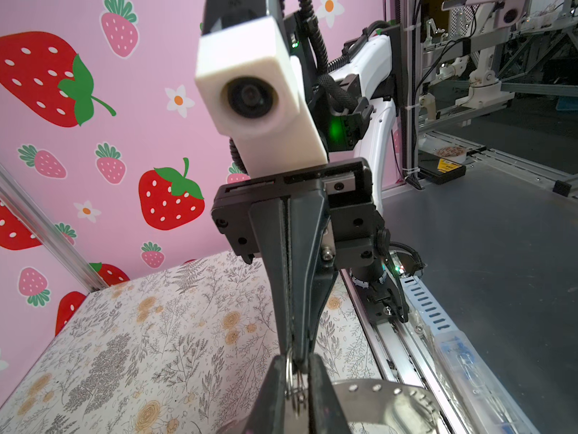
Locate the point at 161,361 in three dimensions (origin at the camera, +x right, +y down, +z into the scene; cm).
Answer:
(-24.1, 25.7, 45.8)

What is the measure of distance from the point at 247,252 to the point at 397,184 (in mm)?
664

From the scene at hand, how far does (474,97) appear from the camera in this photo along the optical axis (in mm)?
1009

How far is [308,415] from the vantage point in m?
0.07

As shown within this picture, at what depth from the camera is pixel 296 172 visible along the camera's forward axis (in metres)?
0.16

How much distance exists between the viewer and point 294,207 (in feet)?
0.43

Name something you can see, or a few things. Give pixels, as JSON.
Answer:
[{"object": "small split ring", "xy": [290, 375]}]

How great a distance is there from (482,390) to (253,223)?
345mm

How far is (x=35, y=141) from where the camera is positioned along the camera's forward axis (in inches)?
23.46

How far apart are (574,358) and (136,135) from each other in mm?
868

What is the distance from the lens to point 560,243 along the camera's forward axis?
41.4cm

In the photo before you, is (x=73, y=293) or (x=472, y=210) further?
(x=73, y=293)

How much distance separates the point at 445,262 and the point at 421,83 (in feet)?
1.33

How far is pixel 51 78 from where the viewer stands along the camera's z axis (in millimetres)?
543

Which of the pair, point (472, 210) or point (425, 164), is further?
point (425, 164)

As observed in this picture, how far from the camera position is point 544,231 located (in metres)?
0.45

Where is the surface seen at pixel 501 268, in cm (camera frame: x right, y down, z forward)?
(37.7, 8.5, 40.9)

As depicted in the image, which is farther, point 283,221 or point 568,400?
point 568,400
